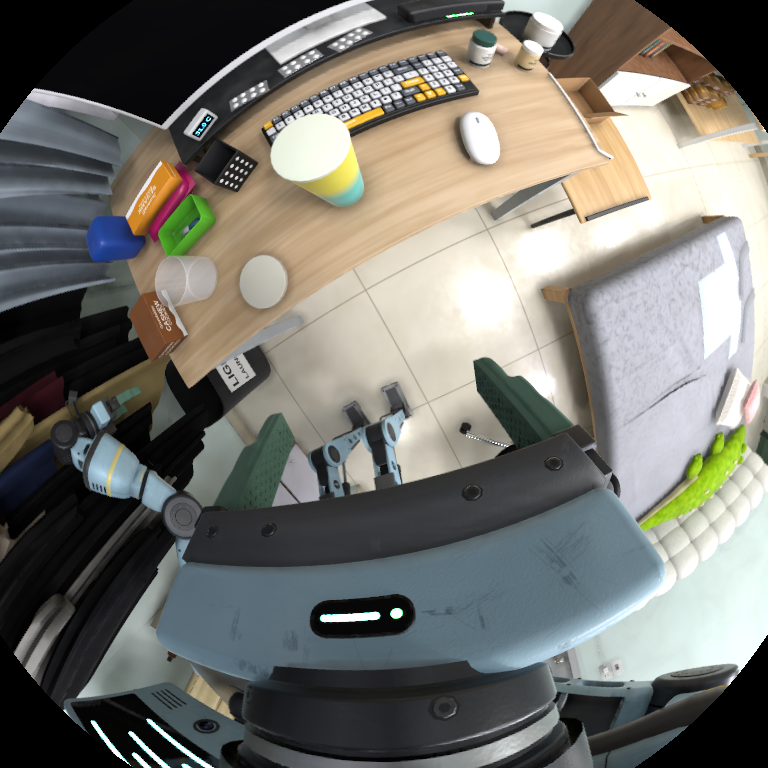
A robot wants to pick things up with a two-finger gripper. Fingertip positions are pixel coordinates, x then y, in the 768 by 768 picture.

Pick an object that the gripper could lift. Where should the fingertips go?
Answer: [[513, 48], [542, 63]]

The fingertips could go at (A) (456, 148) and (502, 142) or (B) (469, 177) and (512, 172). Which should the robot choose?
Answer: A

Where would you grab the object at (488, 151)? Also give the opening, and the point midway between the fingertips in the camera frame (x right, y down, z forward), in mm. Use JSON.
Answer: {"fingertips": [[455, 140], [500, 141]], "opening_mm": 81, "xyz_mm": [159, -410, 317]}

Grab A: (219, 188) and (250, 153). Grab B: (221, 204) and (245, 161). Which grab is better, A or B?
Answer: A

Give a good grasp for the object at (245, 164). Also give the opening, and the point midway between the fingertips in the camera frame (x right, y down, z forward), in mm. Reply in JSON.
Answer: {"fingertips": [[221, 192], [249, 151]], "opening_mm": 89, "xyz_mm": [-261, -373, 334]}

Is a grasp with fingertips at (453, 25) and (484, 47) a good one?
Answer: No

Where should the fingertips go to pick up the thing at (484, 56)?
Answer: [[463, 41], [500, 52]]

